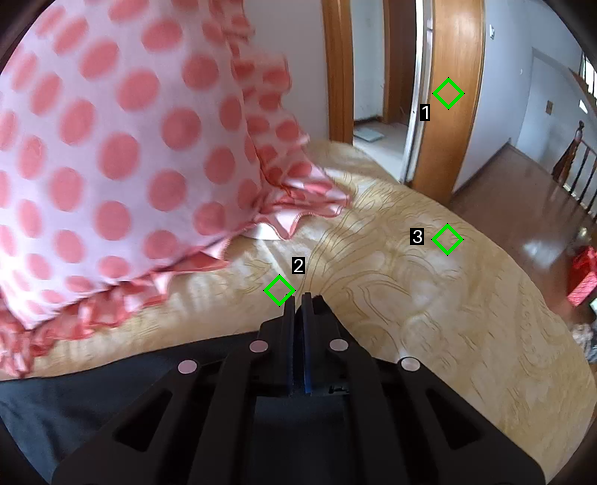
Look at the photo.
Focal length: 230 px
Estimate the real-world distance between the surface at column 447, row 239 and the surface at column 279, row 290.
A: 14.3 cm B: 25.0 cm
A
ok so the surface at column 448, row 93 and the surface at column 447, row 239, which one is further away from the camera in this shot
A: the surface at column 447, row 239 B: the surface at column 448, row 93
B
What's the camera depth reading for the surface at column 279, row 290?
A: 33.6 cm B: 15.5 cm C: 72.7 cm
B
